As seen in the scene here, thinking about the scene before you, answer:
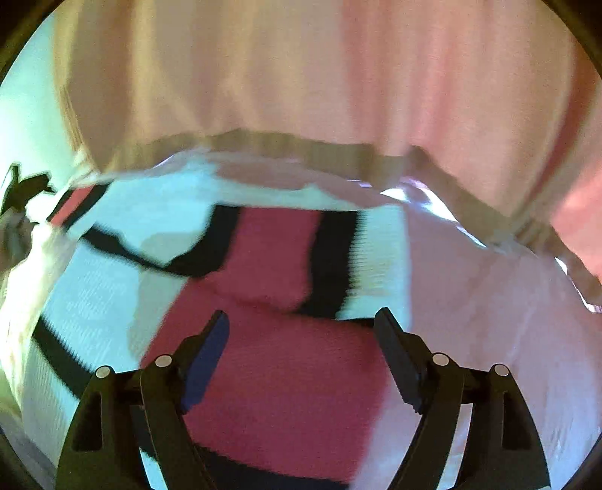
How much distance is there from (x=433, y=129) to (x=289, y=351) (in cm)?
35.7

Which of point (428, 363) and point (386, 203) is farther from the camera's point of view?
point (386, 203)

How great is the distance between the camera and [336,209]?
33.1cm

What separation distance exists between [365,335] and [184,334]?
18.5 cm

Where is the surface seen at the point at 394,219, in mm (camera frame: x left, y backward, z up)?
(-133, -321, 47)

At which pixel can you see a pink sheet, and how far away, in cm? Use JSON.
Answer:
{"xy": [496, 301], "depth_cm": 23.6}

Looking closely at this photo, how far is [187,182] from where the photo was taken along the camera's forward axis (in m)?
0.365

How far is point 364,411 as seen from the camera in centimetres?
17.4

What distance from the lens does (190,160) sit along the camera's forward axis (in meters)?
0.416

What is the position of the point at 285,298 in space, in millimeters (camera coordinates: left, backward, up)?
(19, -238, -48)

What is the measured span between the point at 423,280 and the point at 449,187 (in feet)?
0.598

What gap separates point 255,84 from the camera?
0.286 m

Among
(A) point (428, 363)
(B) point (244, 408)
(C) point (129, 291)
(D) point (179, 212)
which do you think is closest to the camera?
(A) point (428, 363)

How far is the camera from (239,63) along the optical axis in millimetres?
261

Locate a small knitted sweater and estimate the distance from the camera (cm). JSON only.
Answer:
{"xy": [271, 362], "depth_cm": 20.0}

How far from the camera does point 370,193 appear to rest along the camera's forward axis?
359 mm

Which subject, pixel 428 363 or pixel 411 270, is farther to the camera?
pixel 411 270

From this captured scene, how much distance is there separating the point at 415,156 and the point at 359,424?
0.375m

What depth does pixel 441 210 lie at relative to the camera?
0.353 m
